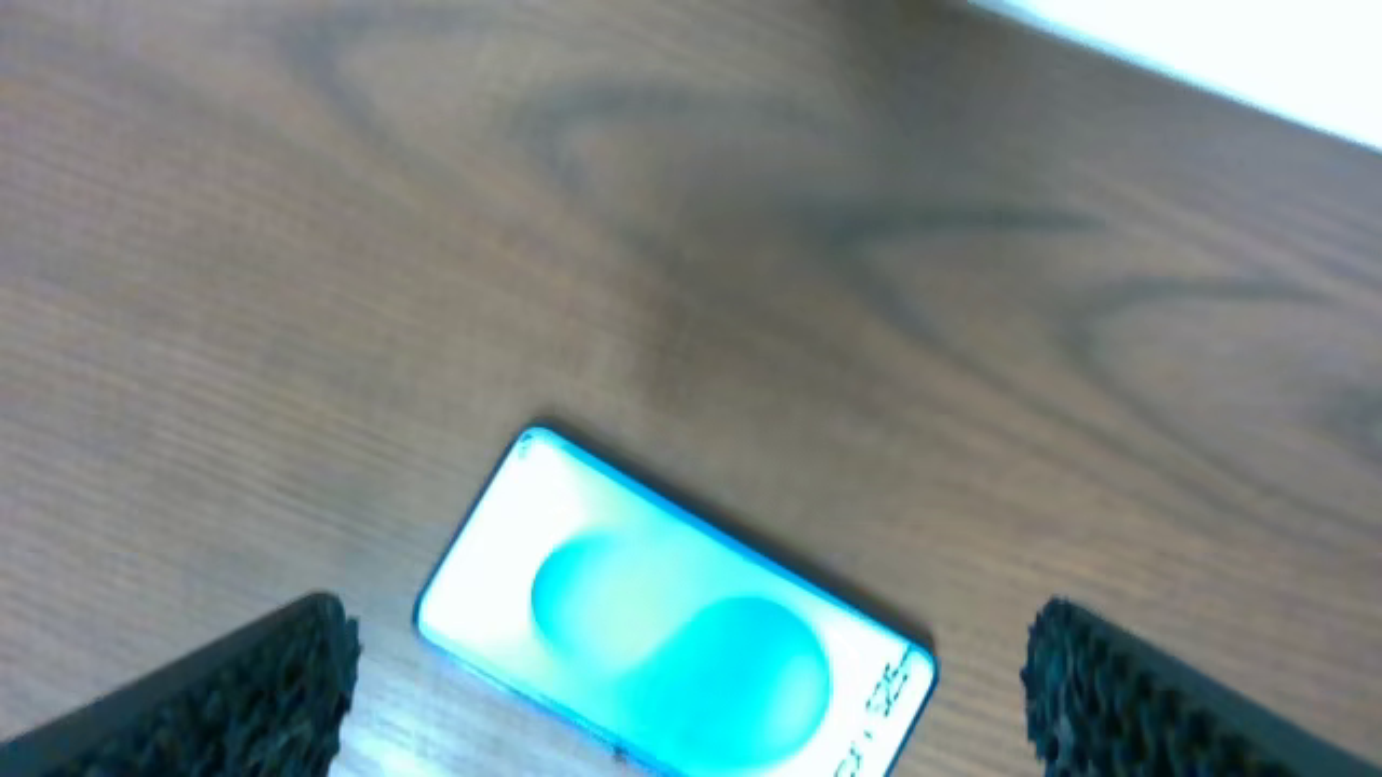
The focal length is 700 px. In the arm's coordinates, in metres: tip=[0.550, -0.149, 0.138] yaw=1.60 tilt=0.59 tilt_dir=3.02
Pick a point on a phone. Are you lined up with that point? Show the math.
Phone: pixel (597, 596)
Going straight down, the gripper lands at: (651, 547)
Offset right in the image ≈ -0.016 m
Offset up in the image ≈ -0.016 m
Image right, in the arm's axes = (cos(yaw), sin(yaw)) = (cos(1.60), sin(1.60)) = (-0.029, 1.000)
Image up, in the arm's axes = (-sin(yaw), cos(yaw)) = (-1.000, -0.029)
Move = offset right * image right + offset up * image up = -0.016 * (-0.029, 1.000) + (-0.016) * (-1.000, -0.029) = (0.016, -0.016) m
Target = tip + move = (0.550, -0.149) + (0.016, -0.016) = (0.566, -0.165) m
Distance to move = sqrt(0.016^2 + (-0.016)^2) = 0.023 m
Lined up (within 0.02 m)? 0.023 >= 0.02, so no
